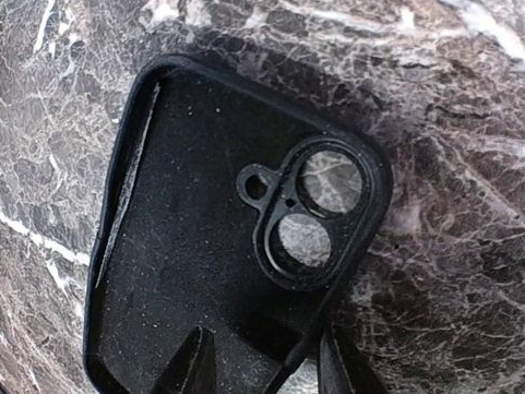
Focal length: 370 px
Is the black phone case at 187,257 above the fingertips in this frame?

yes

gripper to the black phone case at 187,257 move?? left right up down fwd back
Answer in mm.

left: 25 / up: 11 / forward: 23

